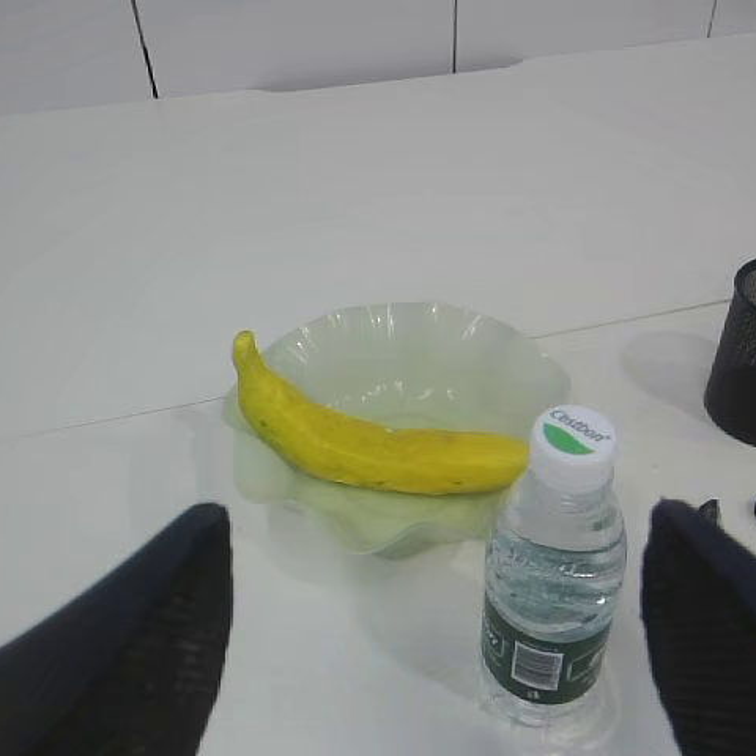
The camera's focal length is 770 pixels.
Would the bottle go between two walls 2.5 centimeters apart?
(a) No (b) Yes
a
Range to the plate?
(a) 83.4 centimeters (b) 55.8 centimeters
b
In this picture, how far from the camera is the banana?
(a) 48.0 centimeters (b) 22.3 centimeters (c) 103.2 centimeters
a
